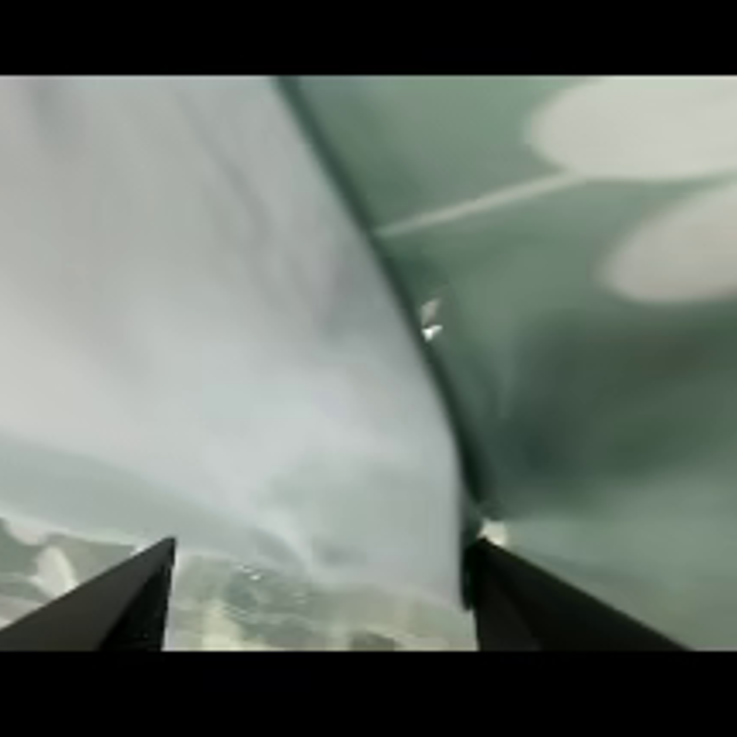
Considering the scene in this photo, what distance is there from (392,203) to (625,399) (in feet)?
0.18

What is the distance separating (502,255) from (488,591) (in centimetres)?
8.2

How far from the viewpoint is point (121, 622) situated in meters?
0.15

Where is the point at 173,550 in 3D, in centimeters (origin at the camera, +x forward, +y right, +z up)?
(18.3, -4.7, -4.3)

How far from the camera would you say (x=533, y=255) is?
134 mm

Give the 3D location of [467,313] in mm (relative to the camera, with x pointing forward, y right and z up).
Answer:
(148, 18, 10)

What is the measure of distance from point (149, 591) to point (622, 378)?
105 mm

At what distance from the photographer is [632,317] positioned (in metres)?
0.13

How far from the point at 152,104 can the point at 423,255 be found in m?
0.06

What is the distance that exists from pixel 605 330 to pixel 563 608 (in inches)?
2.11

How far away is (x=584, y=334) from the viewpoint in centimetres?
14.1

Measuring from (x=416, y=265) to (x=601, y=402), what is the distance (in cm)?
4.3

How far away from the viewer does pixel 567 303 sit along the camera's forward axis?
13.7cm

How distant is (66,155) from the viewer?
0.524 feet

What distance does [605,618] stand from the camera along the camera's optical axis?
0.476 ft

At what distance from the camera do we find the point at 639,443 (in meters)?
0.15

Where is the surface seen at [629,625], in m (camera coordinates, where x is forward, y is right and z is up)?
(0.143, 0.047, -0.046)

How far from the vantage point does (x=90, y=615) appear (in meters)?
0.14
